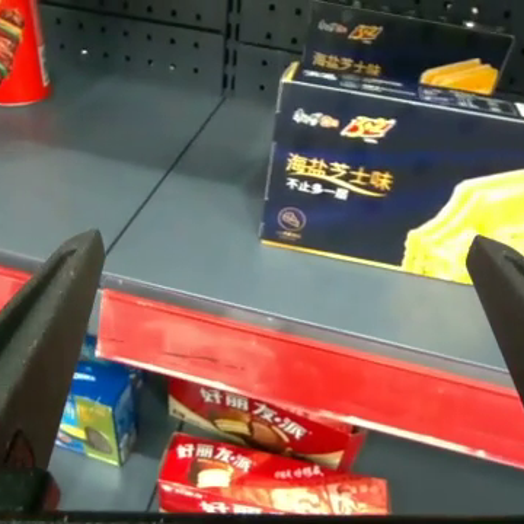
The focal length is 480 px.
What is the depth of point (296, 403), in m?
0.26
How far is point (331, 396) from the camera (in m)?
0.26
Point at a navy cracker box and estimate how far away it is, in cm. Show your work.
Position in the image: (418, 168)
Edge pixels: (416, 272), (445, 90)
Span in the image = √((445 - 416)² + (272 - 90)²) = 184 px
True span ≈ 11.2 cm
Distance from the camera = focal length × true span / span in the image = 480 × 11.2 / 184 = 29.2 cm
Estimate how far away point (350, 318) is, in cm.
27.0
